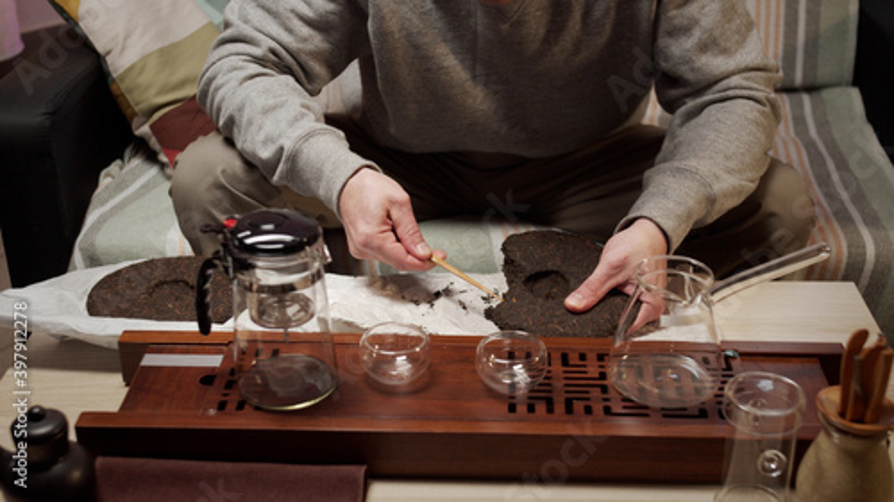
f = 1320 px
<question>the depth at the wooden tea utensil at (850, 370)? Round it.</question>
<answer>87 centimeters</answer>
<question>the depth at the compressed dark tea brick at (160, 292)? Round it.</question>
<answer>122 centimeters</answer>
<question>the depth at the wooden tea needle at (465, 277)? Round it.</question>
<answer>116 centimeters</answer>
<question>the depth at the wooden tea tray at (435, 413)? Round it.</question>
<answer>100 centimeters</answer>
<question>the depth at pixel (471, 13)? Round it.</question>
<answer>132 centimeters</answer>
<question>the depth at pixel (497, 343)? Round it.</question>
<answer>107 centimeters</answer>
